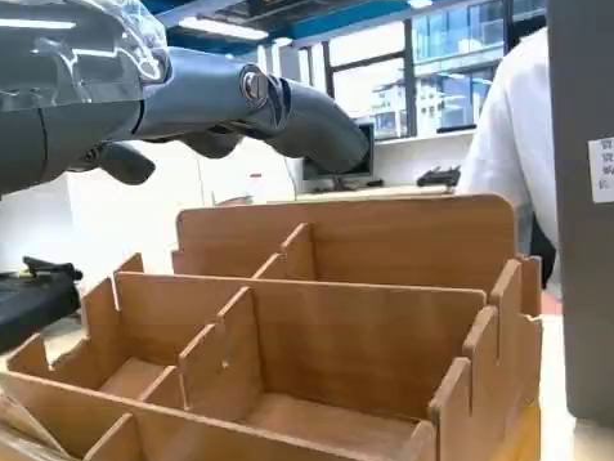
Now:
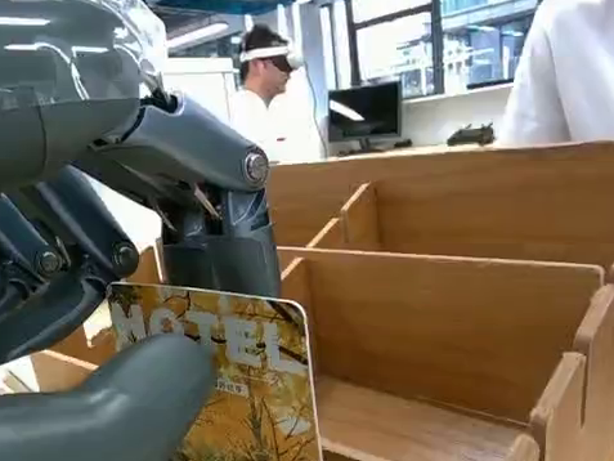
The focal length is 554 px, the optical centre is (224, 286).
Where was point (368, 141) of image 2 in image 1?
[341, 179]
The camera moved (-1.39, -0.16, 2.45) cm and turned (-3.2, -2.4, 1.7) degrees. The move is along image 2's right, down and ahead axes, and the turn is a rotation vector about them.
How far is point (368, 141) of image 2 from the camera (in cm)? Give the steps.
In image 1: (341, 179)
Lens distortion: small
Corrected for the turn = (341, 179) rotated by (3.2, 2.4, -1.7) degrees = (363, 141)
Disparity in x = 363 - 368 = -5 px, too small to triangulate
Depth ≈ 302.5 cm
